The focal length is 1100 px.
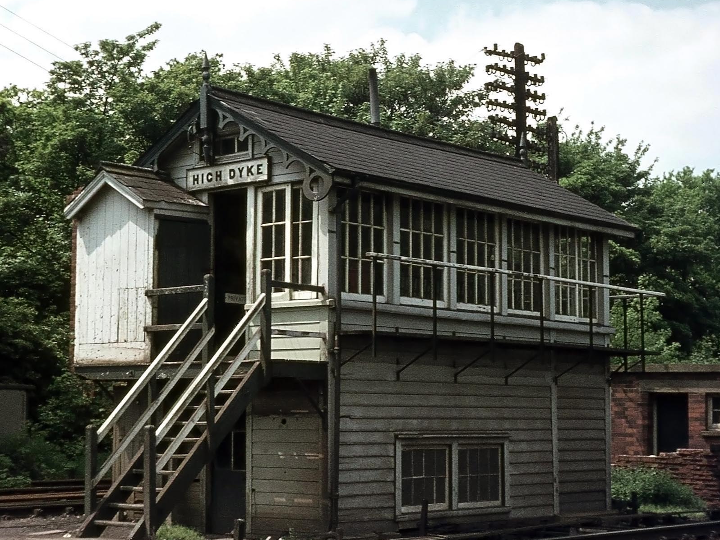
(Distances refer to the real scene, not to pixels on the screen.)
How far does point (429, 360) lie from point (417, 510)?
6.98ft

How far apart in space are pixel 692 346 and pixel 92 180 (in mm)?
30468

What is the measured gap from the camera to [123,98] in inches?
1292

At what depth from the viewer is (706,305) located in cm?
4109

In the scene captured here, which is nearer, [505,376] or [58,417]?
[505,376]

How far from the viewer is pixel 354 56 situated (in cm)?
4663

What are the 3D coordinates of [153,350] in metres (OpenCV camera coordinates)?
(-2.80, 1.09, 15.02)

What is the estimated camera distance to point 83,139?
105 ft

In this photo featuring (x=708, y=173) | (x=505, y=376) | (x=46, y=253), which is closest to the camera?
(x=505, y=376)

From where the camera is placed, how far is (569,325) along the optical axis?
60.2 ft

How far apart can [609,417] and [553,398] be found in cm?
187

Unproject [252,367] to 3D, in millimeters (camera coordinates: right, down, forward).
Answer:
(-1314, 1191, 13506)

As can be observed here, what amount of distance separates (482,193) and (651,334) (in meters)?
21.3

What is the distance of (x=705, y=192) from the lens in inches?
1889

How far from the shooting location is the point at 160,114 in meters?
32.3

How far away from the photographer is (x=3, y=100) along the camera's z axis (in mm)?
29723

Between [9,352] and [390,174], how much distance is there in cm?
1382

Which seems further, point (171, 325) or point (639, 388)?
point (639, 388)

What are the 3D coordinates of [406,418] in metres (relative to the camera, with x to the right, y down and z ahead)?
(0.65, 2.08, 15.43)

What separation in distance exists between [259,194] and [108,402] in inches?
559

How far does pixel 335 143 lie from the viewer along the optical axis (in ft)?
52.9

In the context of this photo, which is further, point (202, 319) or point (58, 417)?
point (58, 417)

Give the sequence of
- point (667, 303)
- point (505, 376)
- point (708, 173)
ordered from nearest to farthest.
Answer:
1. point (505, 376)
2. point (667, 303)
3. point (708, 173)
